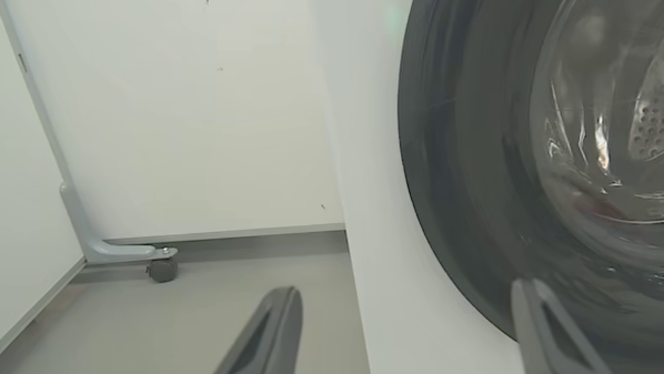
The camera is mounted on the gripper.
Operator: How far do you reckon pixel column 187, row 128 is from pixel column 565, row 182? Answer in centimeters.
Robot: Approximately 80.1 centimeters
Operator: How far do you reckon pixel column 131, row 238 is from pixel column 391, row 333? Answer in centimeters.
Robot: Approximately 85.4 centimeters
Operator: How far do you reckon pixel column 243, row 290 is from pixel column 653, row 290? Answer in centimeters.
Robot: Approximately 83.7 centimeters
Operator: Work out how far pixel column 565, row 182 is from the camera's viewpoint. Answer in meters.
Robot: Approximately 0.448 meters
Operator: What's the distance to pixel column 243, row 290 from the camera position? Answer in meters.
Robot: Approximately 1.128 meters
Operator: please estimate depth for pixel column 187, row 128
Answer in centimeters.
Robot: Approximately 108.9 centimeters
